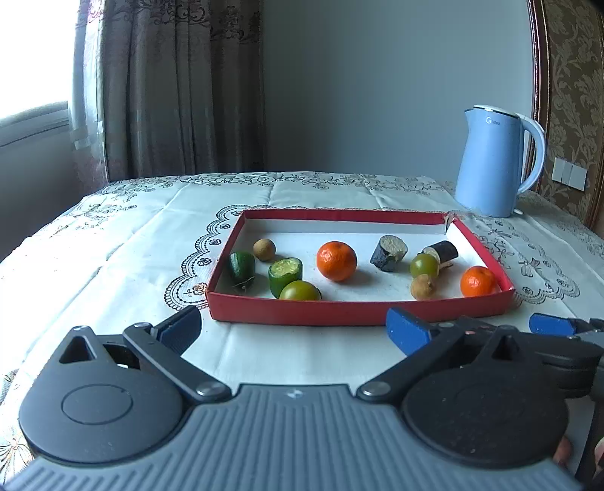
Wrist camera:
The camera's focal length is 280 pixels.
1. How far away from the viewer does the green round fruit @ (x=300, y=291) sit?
24.1 cm
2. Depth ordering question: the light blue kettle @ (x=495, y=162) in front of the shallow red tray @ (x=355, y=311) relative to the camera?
Nope
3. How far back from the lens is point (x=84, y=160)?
67.1 cm
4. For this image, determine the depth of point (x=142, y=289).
28.5 cm
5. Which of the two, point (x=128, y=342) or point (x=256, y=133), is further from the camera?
Point (x=256, y=133)
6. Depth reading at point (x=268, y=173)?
68.3 cm
